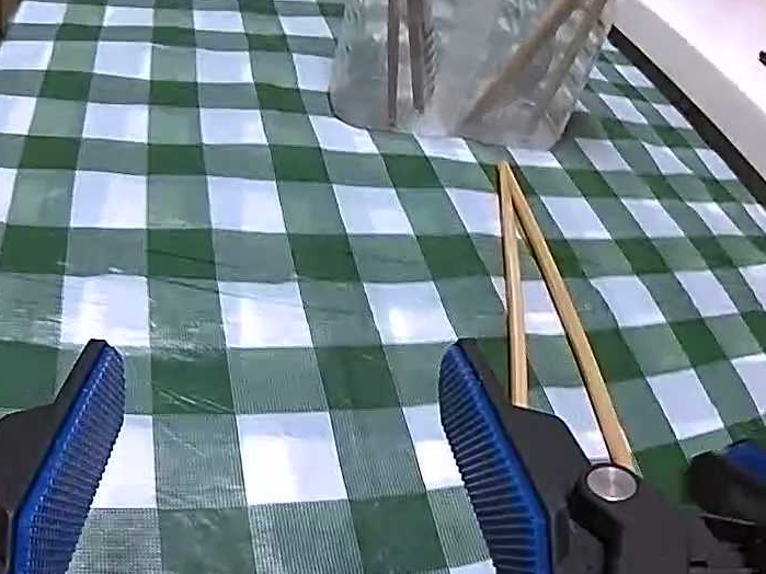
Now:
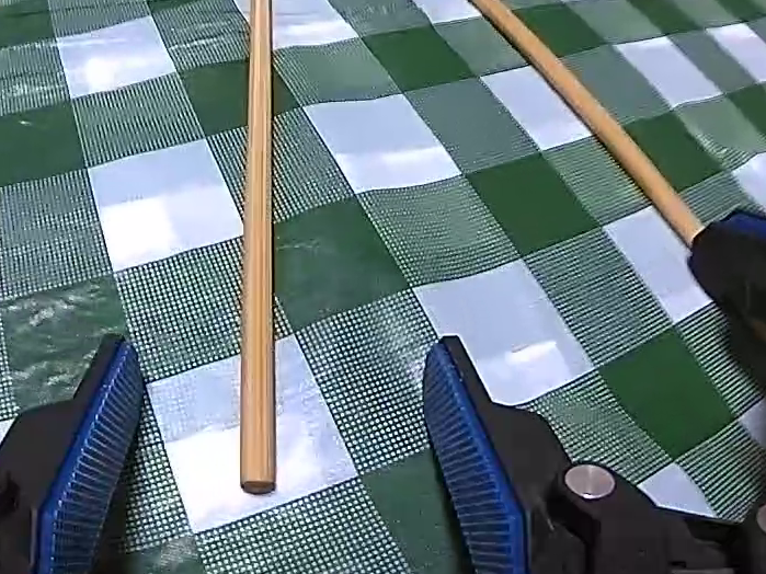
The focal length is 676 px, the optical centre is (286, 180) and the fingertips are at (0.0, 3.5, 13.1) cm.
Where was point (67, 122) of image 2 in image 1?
[382, 364]
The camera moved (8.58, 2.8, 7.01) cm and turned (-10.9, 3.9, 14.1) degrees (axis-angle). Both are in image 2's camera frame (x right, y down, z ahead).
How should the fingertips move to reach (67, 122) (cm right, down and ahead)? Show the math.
Same point in image 1: (382, 364)
Lens distortion: small
Without the rotation = (382, 364) rotated by (10.9, -3.9, -14.1) degrees = (358, 209)
Disparity in x = 358 - 67 = 291 px
Pixels from centre = 358 - 286 = 72 px
Depth = (focal length * move right - pixels from centre * move ahead) / disparity = (676 * 8.58 - 72 * 7.01) / 291 = (5800.08 - 504.72) / 291 = 5295.36 / 291 = 18.2 cm
Right of the camera ~ -6.1 cm
Down from the camera ~ -1.6 cm
From the fingertips = (right, down, depth) - fingertips = (-6.1, -1.6, 18.2) - (0.0, 3.5, 13.1) = (-6.1, -5.1, 5.1) cm
Between the fingers? no
